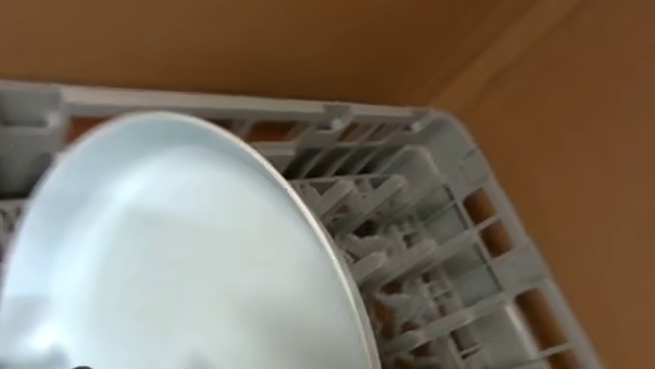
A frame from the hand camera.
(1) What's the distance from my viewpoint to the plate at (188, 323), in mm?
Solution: I'd say 167 millimeters.
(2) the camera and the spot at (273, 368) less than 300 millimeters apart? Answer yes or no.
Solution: Yes
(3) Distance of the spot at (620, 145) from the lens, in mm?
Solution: Depth: 392 millimeters.
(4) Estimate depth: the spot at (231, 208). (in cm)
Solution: 15.6 centimeters from the camera.
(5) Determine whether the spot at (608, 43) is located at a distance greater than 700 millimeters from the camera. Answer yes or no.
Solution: No
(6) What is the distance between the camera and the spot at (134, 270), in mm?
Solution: It's about 182 millimeters away.
